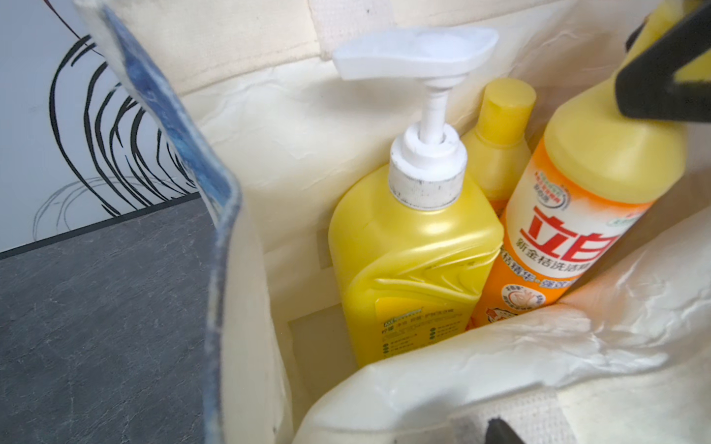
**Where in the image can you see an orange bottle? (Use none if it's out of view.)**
<577, 232>

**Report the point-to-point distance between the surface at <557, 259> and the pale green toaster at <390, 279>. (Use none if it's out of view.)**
none

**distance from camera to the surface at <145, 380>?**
It's about 340 mm away.

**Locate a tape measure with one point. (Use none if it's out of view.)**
none

